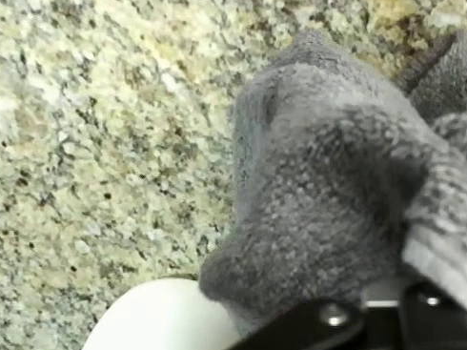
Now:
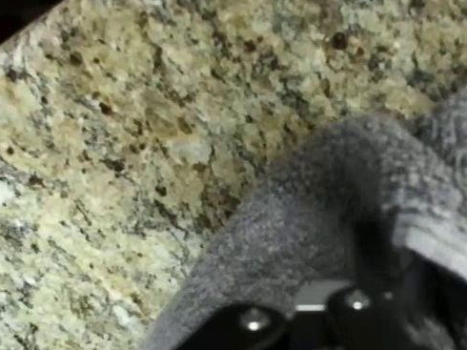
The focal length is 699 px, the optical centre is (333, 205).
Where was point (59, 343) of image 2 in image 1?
[115, 114]
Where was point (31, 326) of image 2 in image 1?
[91, 100]
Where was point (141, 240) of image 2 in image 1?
[185, 9]
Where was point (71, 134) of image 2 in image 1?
out of view
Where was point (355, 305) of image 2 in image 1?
on the gripper
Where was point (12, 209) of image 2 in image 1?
out of view
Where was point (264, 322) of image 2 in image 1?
on the gripper
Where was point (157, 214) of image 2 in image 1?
out of view
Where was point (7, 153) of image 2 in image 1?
out of view
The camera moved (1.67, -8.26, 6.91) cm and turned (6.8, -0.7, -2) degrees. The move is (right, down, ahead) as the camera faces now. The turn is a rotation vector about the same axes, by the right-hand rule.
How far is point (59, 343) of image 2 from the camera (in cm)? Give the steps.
Same point in image 1: (115, 114)
Lens distortion: small
Without the rotation = (115, 114) rotated by (-6.8, 0.7, 2) degrees = (128, 190)
Parallax in y = 190 − 343 = -153 px
Pixels from centre = 190 − 205 = -15 px
Depth = (focal length × move down − pixels from centre × move ahead) / parallax = (699 × (-8.26) − (-15) × 6.91) / (-153) = (-5773.74 − (-103.65)) / (-153) = -5670.09 / (-153) = 37.1 cm
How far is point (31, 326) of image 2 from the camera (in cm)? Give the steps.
Same point in image 1: (91, 100)
Lens distortion: small
Without the rotation = (91, 100) rotated by (-6.8, 0.7, 2) degrees = (106, 176)
Parallax in y = 176 − 326 = -150 px
Pixels from centre = 176 − 205 = -29 px
Depth = (focal length × move down − pixels from centre × move ahead) / parallax = (699 × (-8.26) − (-29) × 6.91) / (-150) = (-5773.74 − (-200.39)) / (-150) = -5573.35 / (-150) = 37.2 cm
